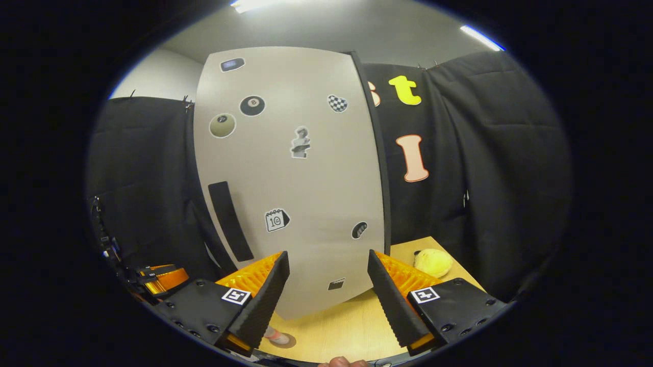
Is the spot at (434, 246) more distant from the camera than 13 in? Yes
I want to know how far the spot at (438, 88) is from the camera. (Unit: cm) 74.1 cm
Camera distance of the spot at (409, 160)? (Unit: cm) 86.8 cm
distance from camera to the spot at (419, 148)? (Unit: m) 0.856 m
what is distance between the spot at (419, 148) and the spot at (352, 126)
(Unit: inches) 29.6 in
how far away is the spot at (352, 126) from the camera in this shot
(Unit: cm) 31.3 cm
